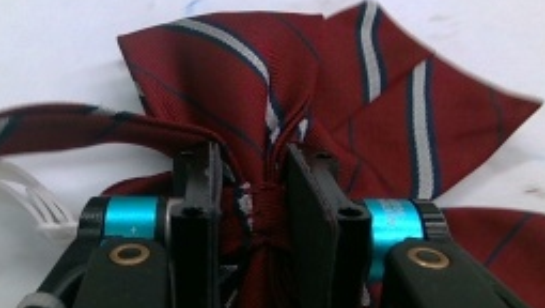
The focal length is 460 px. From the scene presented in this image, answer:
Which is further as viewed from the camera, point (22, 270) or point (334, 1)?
point (334, 1)

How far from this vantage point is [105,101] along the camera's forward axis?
13.2 centimetres

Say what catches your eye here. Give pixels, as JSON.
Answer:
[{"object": "bow tie", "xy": [310, 108]}]

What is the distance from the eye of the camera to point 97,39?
5.67 inches

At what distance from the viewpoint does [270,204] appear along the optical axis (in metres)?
0.10

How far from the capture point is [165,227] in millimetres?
78

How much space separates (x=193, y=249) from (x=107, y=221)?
0.057 ft

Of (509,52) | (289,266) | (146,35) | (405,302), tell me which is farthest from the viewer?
(509,52)

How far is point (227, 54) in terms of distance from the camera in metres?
0.11

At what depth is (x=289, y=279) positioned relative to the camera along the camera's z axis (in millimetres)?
93

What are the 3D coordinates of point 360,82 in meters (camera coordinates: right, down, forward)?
(0.021, -0.018, 0.117)

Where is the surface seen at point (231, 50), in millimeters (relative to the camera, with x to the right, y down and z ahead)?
(-10, -24, 107)

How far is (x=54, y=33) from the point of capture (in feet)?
0.47

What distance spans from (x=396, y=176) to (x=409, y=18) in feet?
0.26

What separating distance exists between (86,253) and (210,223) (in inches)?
0.86

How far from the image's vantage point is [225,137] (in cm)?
10.1

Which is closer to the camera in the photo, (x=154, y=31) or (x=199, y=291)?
(x=199, y=291)
